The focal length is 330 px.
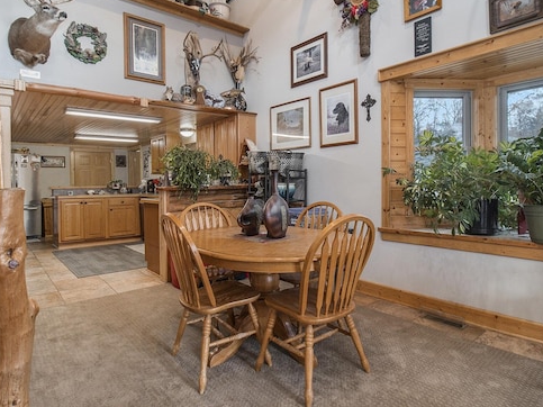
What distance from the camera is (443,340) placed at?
222 centimetres

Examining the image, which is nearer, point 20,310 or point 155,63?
point 20,310

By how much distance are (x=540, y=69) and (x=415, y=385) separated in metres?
2.60

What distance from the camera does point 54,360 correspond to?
2.12 m

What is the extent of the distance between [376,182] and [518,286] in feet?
4.56

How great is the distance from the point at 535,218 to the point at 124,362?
2.83 m

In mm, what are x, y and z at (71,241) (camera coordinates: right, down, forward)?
(-3554, 666, 6021)

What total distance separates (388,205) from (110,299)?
2.81 metres

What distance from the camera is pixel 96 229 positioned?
626 centimetres

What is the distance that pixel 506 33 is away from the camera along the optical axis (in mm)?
2244

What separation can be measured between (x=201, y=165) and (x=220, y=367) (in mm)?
2099

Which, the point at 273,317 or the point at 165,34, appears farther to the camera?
the point at 165,34

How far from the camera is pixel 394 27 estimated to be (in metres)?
2.93

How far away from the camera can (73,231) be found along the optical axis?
6.03 metres

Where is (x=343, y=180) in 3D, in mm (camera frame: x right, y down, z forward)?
(770, -247, 3455)

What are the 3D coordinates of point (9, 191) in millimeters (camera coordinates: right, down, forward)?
(-951, -44, 1236)

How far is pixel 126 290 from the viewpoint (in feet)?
11.5

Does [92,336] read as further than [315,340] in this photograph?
Yes

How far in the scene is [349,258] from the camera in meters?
1.62

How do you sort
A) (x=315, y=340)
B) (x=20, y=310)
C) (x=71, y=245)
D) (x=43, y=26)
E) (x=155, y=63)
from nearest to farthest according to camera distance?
1. (x=20, y=310)
2. (x=315, y=340)
3. (x=43, y=26)
4. (x=155, y=63)
5. (x=71, y=245)

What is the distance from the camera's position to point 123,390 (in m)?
1.78

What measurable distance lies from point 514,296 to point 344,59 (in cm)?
262

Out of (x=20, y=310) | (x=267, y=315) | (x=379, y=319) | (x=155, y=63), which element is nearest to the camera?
(x=20, y=310)
